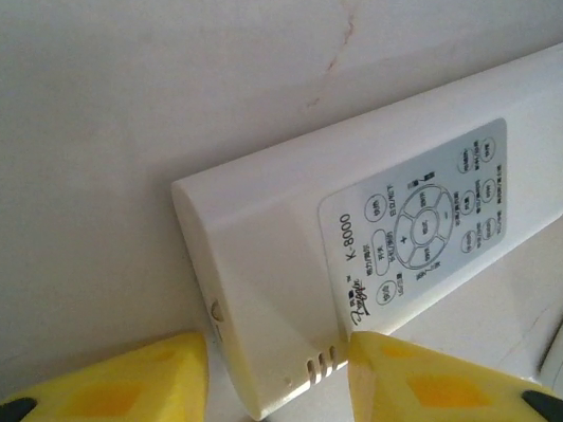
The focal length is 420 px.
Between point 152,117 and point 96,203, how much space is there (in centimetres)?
1.8

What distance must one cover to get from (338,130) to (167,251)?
0.044 meters

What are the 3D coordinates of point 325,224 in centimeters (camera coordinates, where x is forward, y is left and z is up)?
(8.2, -0.8, -0.3)

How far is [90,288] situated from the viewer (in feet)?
0.252

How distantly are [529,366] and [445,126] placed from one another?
14.7 cm

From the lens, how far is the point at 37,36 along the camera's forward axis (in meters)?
0.063

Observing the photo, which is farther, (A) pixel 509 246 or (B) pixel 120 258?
(A) pixel 509 246

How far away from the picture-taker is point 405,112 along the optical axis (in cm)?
9.5

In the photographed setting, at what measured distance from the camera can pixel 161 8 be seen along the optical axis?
7.1cm

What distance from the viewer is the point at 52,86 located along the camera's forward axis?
0.065 metres

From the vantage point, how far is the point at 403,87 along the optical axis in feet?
0.351

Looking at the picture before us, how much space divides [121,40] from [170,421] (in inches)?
2.48

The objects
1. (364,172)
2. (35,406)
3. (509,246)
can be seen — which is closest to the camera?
(35,406)

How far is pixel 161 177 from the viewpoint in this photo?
0.258 ft

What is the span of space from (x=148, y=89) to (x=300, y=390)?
6.8cm

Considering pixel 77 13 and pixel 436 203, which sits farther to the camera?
pixel 436 203

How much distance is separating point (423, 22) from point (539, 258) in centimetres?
11.3

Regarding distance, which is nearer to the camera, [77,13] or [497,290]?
[77,13]

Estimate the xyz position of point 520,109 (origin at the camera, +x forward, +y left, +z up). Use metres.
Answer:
(0.107, -0.061, 0.026)

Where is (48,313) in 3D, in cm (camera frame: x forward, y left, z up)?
(7.4, 4.2, -1.8)

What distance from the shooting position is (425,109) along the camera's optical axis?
0.095 metres

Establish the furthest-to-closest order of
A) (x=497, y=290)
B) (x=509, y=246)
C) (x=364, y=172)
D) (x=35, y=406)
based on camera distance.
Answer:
(x=497, y=290), (x=509, y=246), (x=364, y=172), (x=35, y=406)

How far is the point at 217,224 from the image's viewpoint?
71 mm
